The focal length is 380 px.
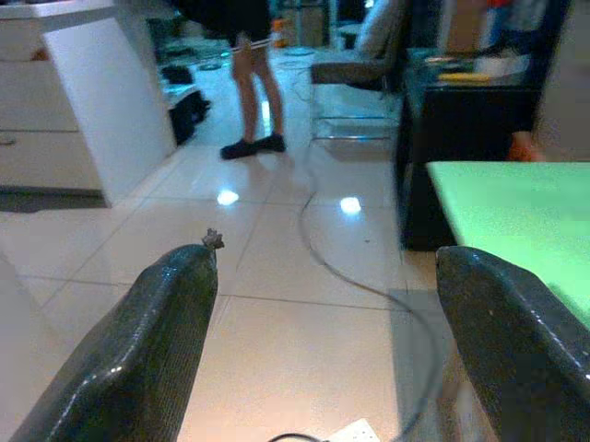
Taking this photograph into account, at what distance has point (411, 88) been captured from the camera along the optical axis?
3.548ft

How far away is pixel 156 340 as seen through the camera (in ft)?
0.208

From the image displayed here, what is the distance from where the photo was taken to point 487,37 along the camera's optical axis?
1.124m

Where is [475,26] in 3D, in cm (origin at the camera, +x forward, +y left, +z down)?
(114.0, -54.2, -60.2)

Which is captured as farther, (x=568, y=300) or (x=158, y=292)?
(x=568, y=300)

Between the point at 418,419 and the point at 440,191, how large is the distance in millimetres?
533

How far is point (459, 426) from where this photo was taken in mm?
668

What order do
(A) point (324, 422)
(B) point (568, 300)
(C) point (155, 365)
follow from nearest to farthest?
(C) point (155, 365) < (B) point (568, 300) < (A) point (324, 422)

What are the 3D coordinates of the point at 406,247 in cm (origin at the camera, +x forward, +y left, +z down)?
(119.3, -34.3, 8.0)

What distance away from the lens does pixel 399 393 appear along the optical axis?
0.836 m

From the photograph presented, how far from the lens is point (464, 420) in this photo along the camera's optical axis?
0.645 metres

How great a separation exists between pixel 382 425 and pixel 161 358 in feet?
2.794

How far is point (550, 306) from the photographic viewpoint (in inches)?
2.58

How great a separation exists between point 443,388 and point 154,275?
33.14 inches

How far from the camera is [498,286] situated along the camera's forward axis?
0.074 metres

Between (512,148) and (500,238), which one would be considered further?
(512,148)

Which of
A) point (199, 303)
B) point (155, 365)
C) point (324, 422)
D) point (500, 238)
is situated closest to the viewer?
point (155, 365)

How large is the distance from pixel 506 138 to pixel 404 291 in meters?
0.482

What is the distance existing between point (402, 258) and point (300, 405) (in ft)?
1.827

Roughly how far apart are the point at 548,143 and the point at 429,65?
40.5 cm

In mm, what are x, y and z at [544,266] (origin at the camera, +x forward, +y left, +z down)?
(384, -254, 46)

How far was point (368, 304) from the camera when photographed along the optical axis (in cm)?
103.0

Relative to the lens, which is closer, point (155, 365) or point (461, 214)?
point (155, 365)
